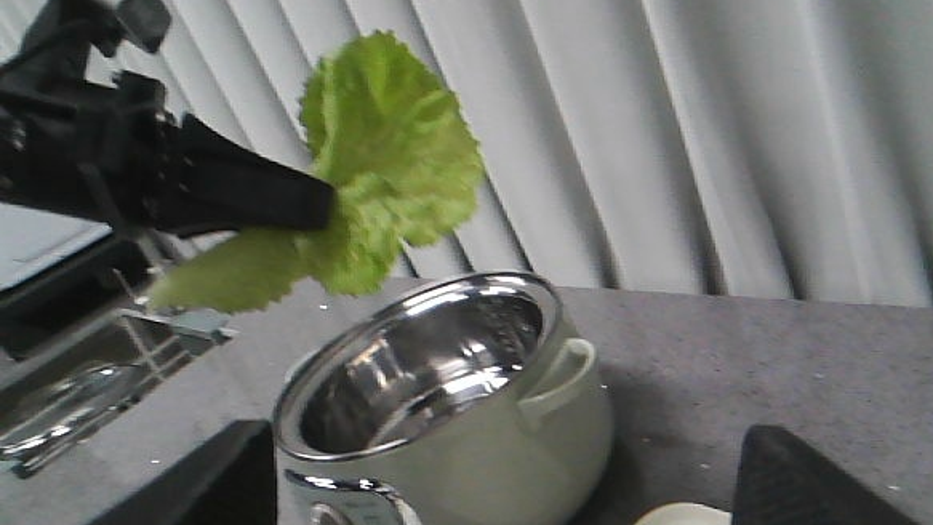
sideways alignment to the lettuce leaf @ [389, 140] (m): left: 0.058
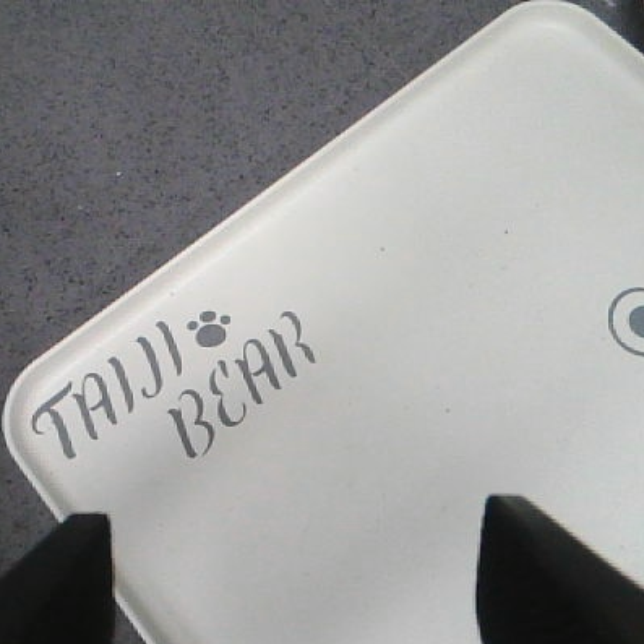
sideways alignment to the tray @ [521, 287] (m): right: 0.118
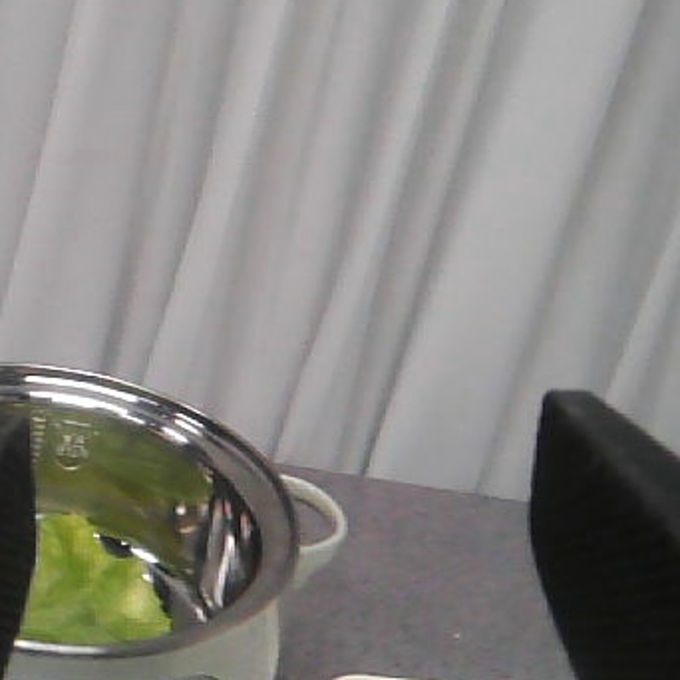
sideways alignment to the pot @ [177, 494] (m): left: 0.050
